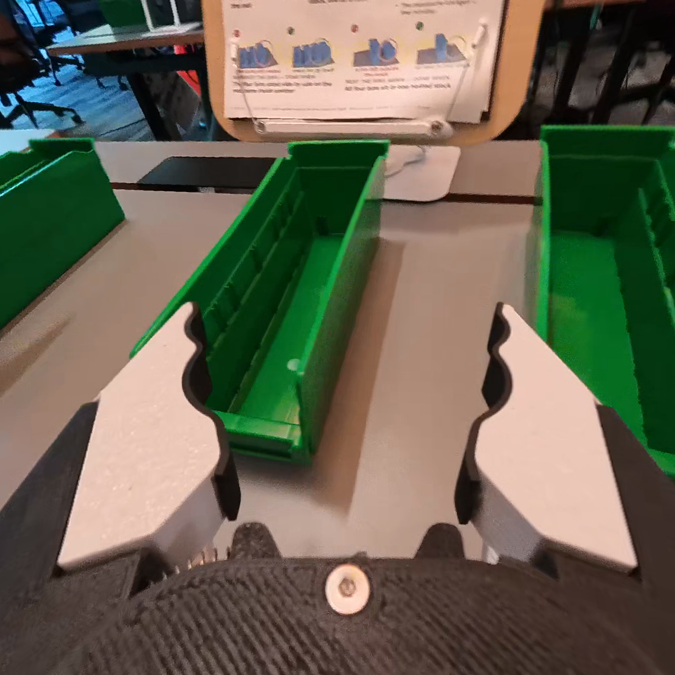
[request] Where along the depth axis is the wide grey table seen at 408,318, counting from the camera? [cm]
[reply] 33.9
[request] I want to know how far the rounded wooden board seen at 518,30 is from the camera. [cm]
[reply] 32.2
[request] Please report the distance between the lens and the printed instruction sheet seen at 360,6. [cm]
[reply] 35.1
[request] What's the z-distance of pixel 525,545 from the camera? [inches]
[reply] 2.4
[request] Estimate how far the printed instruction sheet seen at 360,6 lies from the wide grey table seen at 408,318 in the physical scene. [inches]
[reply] 12.0
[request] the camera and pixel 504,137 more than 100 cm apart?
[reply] Yep
